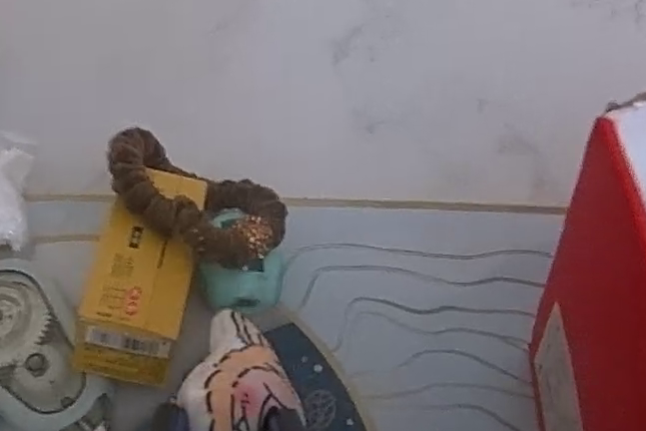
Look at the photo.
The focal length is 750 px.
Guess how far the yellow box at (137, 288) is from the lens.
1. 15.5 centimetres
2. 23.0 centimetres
2.
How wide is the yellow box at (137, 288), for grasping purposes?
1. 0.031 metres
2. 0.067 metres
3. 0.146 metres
1.
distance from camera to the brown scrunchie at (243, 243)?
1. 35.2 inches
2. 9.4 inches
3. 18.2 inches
2.
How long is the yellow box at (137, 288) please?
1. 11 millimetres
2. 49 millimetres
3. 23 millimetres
2.
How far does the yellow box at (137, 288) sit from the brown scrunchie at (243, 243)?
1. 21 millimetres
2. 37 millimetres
2.
